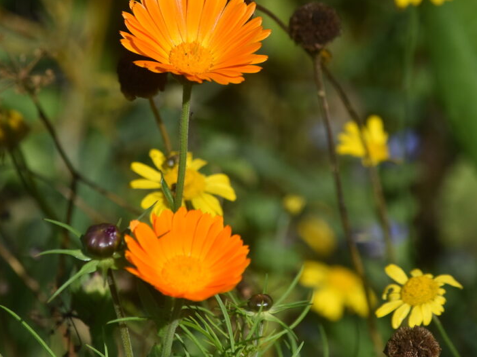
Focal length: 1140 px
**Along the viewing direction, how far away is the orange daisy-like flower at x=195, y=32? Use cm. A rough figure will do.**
about 39 cm

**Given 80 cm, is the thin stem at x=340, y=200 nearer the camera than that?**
yes

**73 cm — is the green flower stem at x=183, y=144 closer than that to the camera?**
yes

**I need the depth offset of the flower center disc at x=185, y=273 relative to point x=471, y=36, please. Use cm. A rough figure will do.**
about -25 cm

